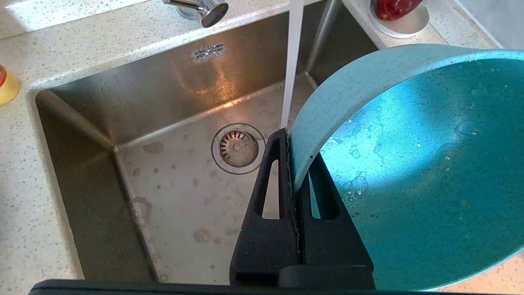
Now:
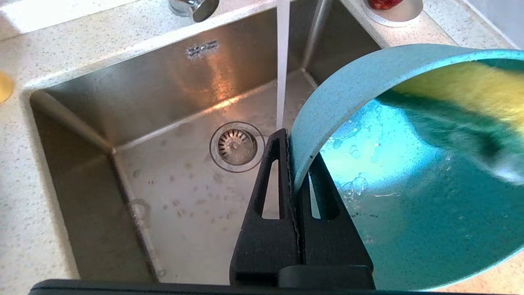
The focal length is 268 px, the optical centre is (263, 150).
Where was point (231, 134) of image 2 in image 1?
[233, 136]
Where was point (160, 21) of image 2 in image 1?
[168, 23]
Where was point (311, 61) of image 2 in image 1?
[315, 65]
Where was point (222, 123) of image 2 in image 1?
[224, 124]
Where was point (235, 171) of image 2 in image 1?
[236, 172]
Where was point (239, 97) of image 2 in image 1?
[242, 99]
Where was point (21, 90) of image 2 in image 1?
[28, 89]
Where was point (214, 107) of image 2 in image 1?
[217, 108]
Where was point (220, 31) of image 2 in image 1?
[226, 35]
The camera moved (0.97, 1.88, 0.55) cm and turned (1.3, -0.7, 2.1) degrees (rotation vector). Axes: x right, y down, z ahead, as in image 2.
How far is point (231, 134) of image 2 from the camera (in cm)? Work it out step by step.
Match in image 1: (233, 136)
Lens distortion: small
Corrected for the turn = (233, 136) rotated by (-1.3, 0.7, -2.1) degrees = (236, 143)
Parallax in y = 143 - 134 = 9 px, too small to triangulate
Depth ≈ 59.6 cm
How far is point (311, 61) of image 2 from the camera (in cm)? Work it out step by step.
Match in image 1: (315, 65)
Lens distortion: small
Corrected for the turn = (315, 65) rotated by (-1.3, 0.7, -2.1) degrees = (315, 70)
Parallax in y = 70 - 61 = 9 px, too small to triangulate
Depth ≈ 62.3 cm
